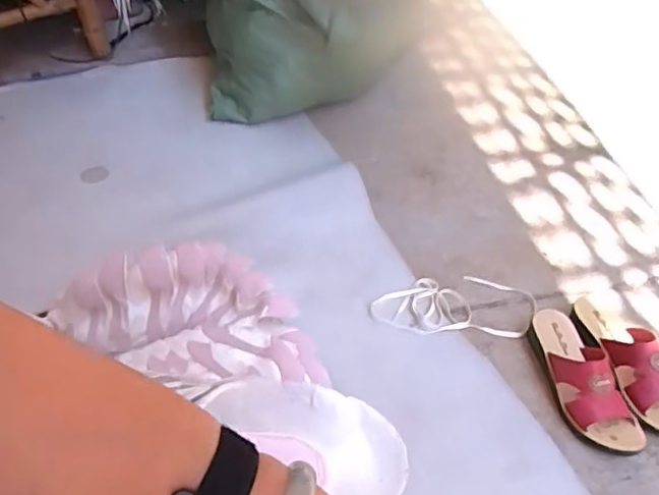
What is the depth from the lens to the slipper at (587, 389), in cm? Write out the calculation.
Opposite edges: (548, 308), (619, 452)
Actual size across the view ~ 22.6 cm
Size in the image = sqrt((619 - 548)**2 + (452 - 308)**2) = 161 px
Focal length ~ 620 px
Depth = focal length * actual size / size in the image = 620 * 22.6 / 161 = 87.0 cm
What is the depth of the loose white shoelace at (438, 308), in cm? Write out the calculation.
Opposite edges: (370, 303), (536, 312)
Actual size across the view ~ 26.7 cm
Size in the image = sqrt((536 - 370)**2 + (312 - 303)**2) = 166 px
Depth = focal length * actual size / size in the image = 620 * 26.7 / 166 = 99.7 cm
